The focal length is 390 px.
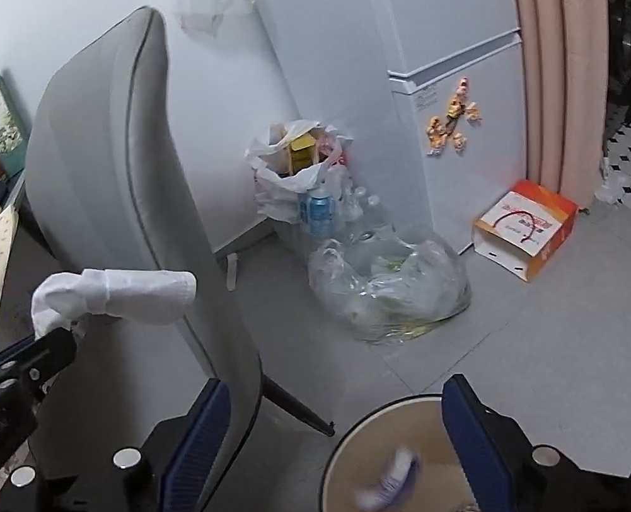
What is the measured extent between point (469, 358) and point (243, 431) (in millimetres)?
588

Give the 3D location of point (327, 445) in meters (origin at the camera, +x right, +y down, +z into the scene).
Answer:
(0.024, 0.436, 0.817)

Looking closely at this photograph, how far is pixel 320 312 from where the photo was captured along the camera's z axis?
1.095 meters

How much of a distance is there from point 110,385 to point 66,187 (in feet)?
1.114

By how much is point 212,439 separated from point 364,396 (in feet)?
2.776

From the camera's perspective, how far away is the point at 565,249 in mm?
961

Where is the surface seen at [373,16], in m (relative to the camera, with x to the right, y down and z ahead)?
(0.103, -0.455, 0.624)

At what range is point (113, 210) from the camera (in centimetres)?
54.0

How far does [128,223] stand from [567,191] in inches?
44.49

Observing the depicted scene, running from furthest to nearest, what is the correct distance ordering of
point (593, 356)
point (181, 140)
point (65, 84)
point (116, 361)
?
point (181, 140) > point (593, 356) > point (116, 361) > point (65, 84)

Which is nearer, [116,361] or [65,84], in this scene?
[65,84]

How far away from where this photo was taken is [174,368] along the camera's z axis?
21.53 inches

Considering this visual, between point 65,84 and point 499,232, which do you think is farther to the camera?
point 499,232

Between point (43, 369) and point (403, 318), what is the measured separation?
819mm

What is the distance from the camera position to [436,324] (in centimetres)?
93.0

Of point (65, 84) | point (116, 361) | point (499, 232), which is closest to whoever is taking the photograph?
point (65, 84)

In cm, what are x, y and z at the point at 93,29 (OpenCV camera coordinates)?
(-58.8, -60.3, 76.9)

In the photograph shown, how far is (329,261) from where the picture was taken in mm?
890

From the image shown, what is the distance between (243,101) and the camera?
3.615ft

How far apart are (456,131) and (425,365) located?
55.7cm

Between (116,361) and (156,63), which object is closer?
(156,63)

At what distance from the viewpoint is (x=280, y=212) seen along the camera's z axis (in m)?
1.047

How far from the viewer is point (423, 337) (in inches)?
36.71
